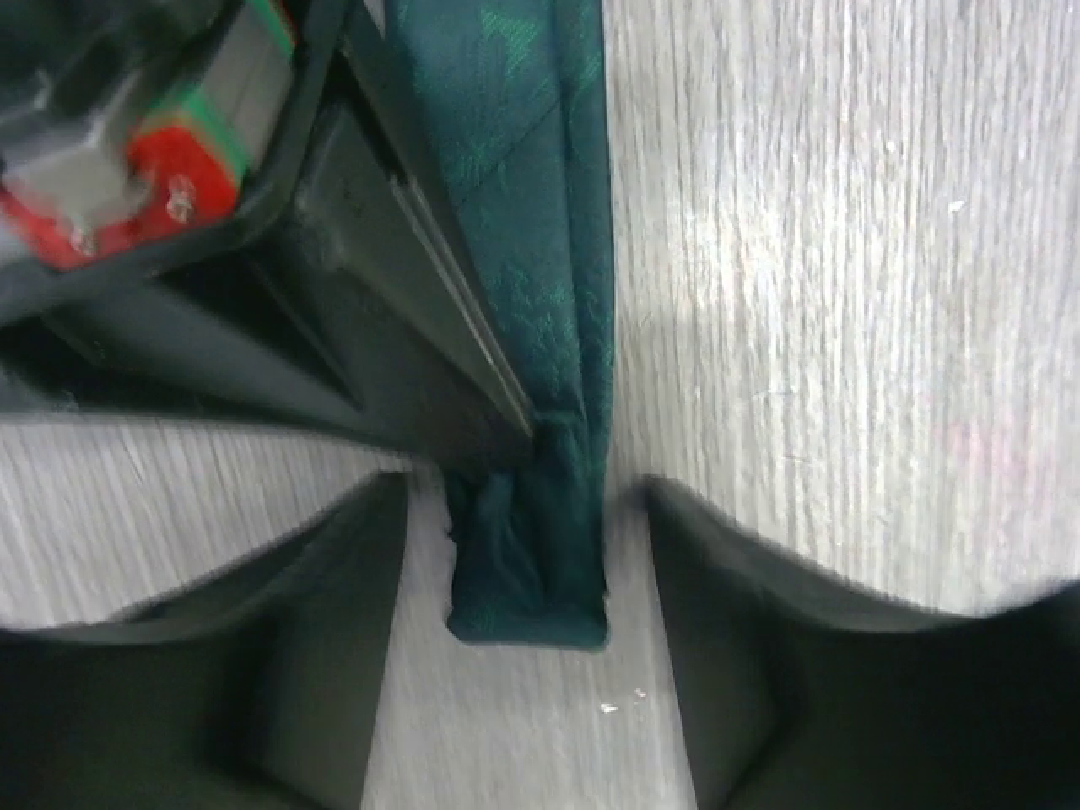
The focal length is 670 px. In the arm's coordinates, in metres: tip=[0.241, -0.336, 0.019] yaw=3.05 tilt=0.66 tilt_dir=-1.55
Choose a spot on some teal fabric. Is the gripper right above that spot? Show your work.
Teal fabric: pixel (508, 71)
Spot straight below the gripper: (526, 489)
Error right in the picture ≈ -0.002 m
Error up in the picture ≈ 0.084 m
Picture right, in the arm's axes = (cos(yaw), sin(yaw)) = (cos(3.05), sin(3.05)) = (-0.996, 0.091)
Picture up, in the arm's axes = (-sin(yaw), cos(yaw)) = (-0.091, -0.996)
Move = error right · picture right + error up · picture up = -0.002 · (-0.996, 0.091) + 0.084 · (-0.091, -0.996) = (-0.006, -0.084) m
Target = tip + move = (0.241, -0.336) + (-0.006, -0.084) = (0.235, -0.420) m
Length of the move = √((-0.006)² + (-0.084)²) = 0.084 m
Lined up (within 0.02 m)? 0.084 ≥ 0.02, so no
